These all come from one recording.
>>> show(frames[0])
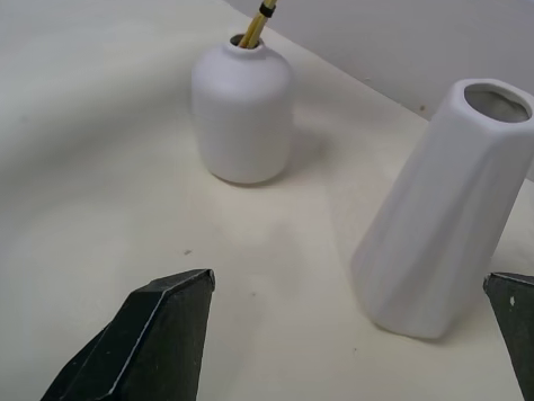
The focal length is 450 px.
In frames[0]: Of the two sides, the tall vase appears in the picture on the right.
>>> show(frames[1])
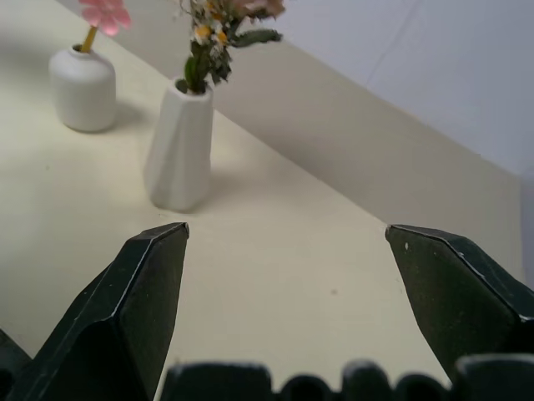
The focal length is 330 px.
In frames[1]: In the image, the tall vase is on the left.
